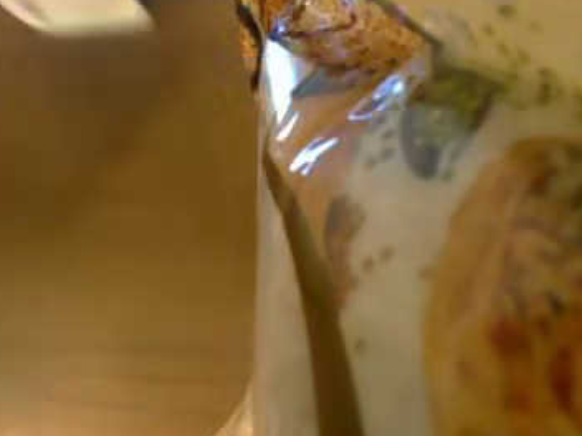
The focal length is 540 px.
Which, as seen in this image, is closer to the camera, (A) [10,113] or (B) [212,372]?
(B) [212,372]

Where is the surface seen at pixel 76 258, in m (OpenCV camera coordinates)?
(-0.158, 0.030, 0.430)

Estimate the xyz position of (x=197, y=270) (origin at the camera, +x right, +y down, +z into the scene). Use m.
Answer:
(-0.067, 0.038, 0.410)

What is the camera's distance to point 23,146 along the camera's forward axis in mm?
442

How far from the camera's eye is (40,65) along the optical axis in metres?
0.441

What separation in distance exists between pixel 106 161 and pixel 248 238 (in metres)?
0.125

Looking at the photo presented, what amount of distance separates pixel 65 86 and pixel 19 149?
60 mm

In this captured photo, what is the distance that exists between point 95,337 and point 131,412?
0.061 m

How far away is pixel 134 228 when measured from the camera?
42.1 centimetres

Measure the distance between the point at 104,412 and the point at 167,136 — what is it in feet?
0.684

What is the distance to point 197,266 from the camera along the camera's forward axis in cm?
41.0

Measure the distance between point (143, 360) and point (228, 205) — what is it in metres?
0.130

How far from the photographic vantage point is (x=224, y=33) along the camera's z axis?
1.349 ft

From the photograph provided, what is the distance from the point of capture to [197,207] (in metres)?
0.411

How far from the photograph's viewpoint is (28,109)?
0.442 meters

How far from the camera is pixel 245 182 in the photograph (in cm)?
40.4

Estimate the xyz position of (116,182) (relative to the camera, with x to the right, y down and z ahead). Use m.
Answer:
(-0.129, -0.027, 0.425)

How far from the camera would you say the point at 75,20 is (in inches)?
15.61

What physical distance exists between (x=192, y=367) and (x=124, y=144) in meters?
0.174
